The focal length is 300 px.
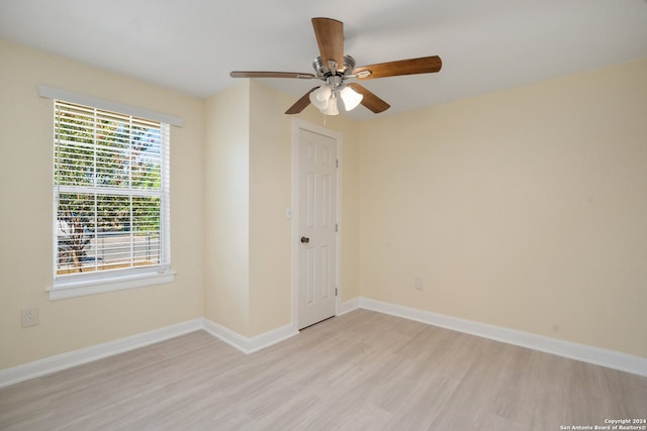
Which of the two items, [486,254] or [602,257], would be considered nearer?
[602,257]

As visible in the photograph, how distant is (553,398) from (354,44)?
2.75 meters

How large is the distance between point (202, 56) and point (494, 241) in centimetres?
305

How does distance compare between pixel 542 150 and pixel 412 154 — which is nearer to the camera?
pixel 542 150

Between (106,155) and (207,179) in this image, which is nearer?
(106,155)

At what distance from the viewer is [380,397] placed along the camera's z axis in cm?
203

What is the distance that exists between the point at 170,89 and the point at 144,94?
0.25 metres

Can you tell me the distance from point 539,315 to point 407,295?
4.12 ft

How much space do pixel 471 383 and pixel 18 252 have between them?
3396 millimetres

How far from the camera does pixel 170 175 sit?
294 cm

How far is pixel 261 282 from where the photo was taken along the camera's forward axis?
278 centimetres

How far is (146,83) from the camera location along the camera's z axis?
2762mm

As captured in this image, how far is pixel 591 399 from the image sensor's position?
2.00m

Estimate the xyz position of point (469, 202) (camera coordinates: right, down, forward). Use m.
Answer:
(1.50, -0.14, 3.11)

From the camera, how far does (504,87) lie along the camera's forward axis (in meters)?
2.82

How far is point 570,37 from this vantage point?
2.03m

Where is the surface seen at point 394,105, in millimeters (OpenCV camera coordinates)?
(780, -1206, 3301)

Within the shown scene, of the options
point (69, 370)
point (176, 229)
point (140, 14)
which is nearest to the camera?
point (140, 14)

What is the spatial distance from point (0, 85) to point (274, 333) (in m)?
2.80

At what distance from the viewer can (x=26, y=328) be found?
2.19 metres

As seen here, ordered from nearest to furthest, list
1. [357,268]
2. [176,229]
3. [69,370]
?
[69,370], [176,229], [357,268]

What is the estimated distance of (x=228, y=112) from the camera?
288cm

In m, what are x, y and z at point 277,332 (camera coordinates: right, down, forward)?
(-0.44, 1.12, 2.89)
